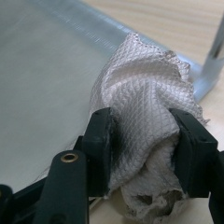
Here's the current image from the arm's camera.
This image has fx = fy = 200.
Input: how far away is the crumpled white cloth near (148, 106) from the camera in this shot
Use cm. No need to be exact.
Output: 9 cm
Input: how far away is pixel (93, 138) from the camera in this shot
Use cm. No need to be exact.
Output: 7 cm
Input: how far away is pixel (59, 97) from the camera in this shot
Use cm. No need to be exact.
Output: 15 cm
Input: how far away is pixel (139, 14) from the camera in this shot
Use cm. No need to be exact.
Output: 19 cm
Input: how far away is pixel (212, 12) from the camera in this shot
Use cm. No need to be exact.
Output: 18 cm
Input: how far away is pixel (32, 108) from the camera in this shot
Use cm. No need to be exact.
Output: 14 cm
